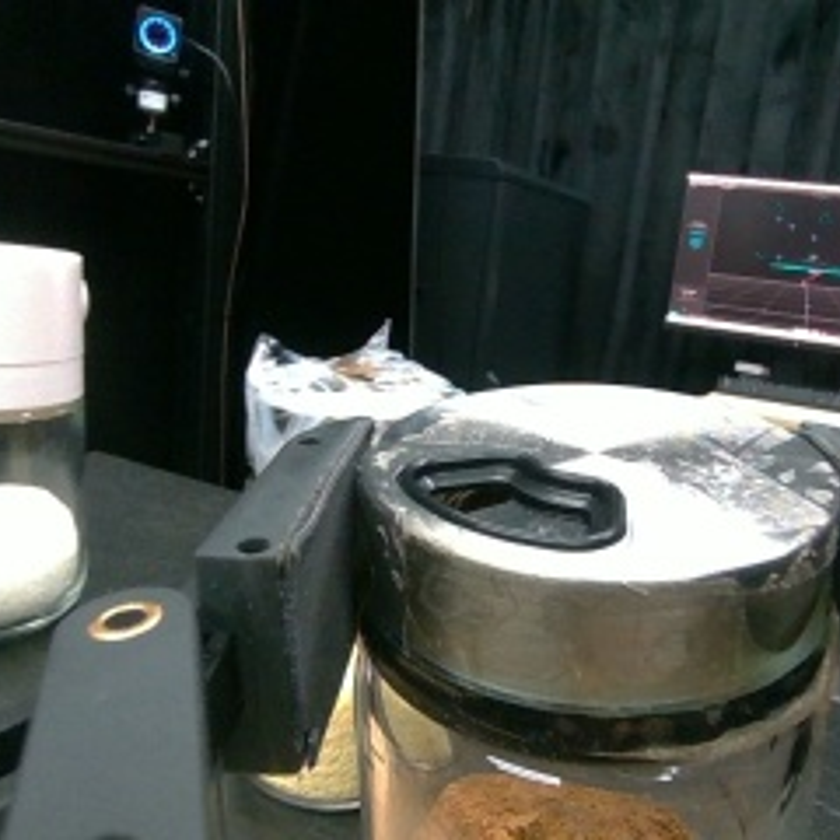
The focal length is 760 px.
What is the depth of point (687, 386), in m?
2.093
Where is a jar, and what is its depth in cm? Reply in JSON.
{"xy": [596, 673], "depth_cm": 6.8}
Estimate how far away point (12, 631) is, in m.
0.254
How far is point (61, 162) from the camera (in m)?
1.193
